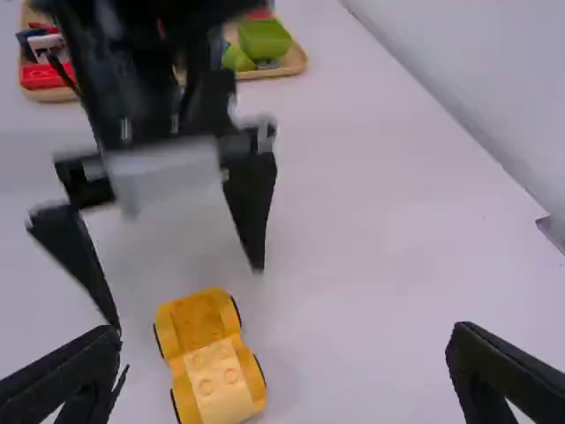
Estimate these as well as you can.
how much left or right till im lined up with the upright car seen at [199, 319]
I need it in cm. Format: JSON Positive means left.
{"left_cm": 6.2}

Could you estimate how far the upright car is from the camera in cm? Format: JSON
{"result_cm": 24.9}

